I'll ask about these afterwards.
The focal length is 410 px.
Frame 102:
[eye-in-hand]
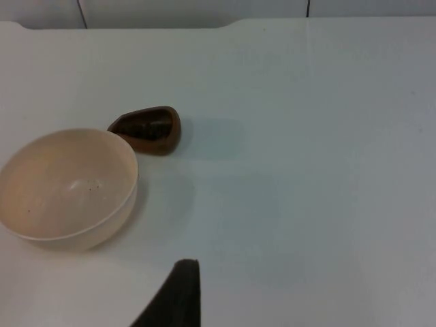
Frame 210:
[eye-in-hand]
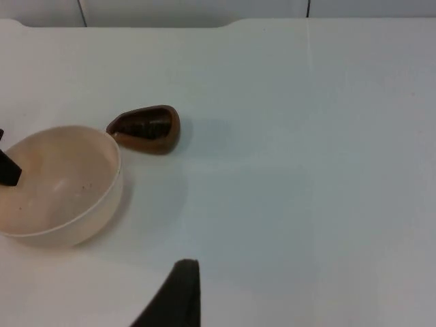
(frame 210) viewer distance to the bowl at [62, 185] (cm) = 49.1
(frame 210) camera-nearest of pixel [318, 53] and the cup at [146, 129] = cup at [146, 129]
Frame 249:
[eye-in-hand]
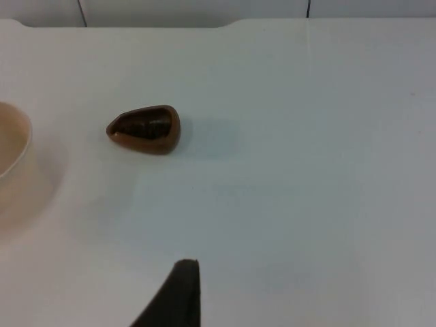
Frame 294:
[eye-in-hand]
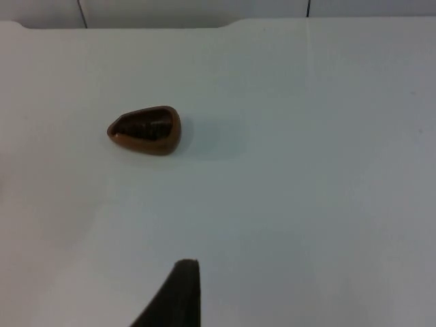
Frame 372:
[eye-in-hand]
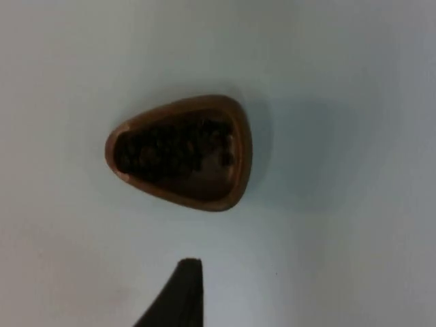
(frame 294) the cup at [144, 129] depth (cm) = 53.6
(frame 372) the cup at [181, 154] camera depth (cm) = 26.3
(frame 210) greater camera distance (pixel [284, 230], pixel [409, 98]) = pixel [409, 98]
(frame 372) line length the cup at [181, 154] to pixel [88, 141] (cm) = 6.6
